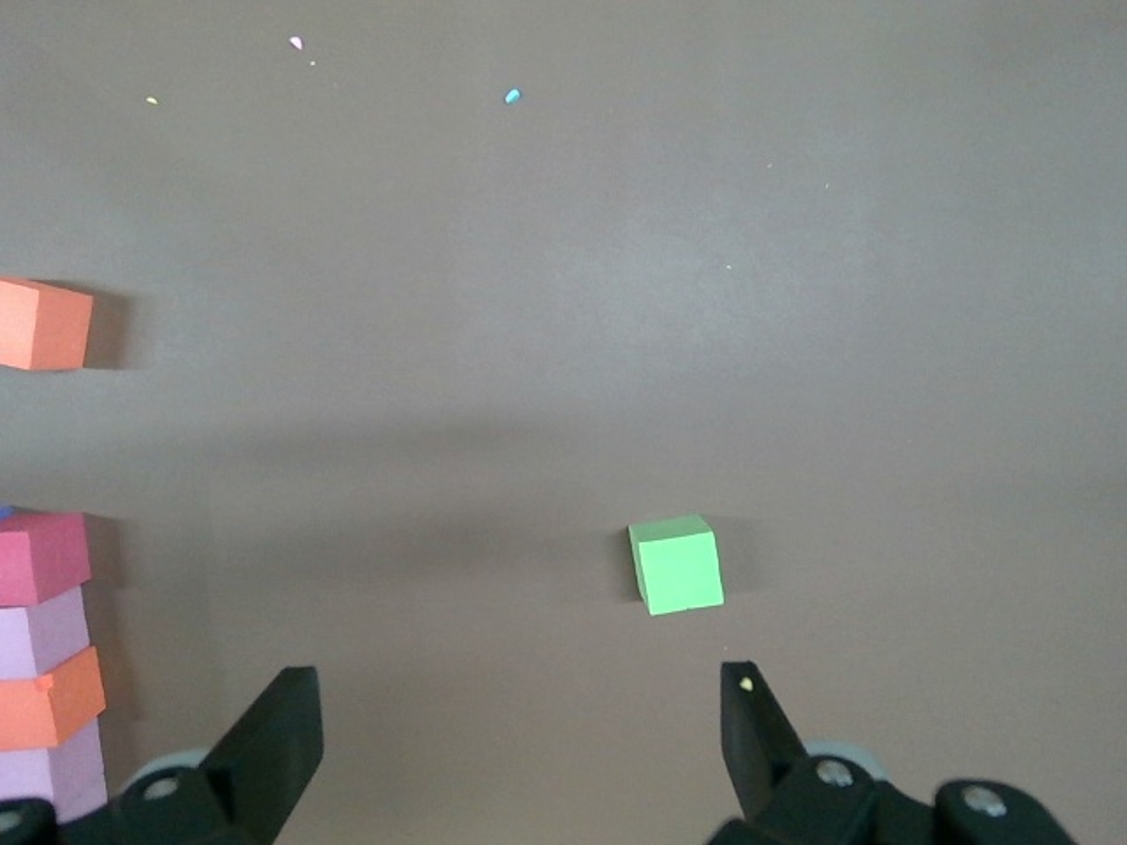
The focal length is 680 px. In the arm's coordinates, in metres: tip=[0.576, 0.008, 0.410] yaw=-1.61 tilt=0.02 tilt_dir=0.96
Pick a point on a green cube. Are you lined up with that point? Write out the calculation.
Green cube: at (675, 550)
Going straight down, the gripper lands at: (559, 445)
Gap right in the image ≈ 0.089 m
Gap up in the image ≈ -0.075 m
Image right, in the arm's axes = (cos(yaw), sin(yaw)) = (cos(-1.61), sin(-1.61)) = (-0.039, -0.999)
Image up, in the arm's axes = (-sin(yaw), cos(yaw)) = (0.999, -0.039)
Move = gap right × image right + gap up × image up = 0.089 × (-0.039, -0.999) + (-0.075) × (0.999, -0.039) = (-0.078, -0.086) m
Target = tip + move = (0.576, 0.008) + (-0.078, -0.086) = (0.498, -0.078) m
Length of the move = √((-0.078)² + (-0.086)²) = 0.116 m
Lined up (within 0.02 m)? 0.116 ≥ 0.02, so no
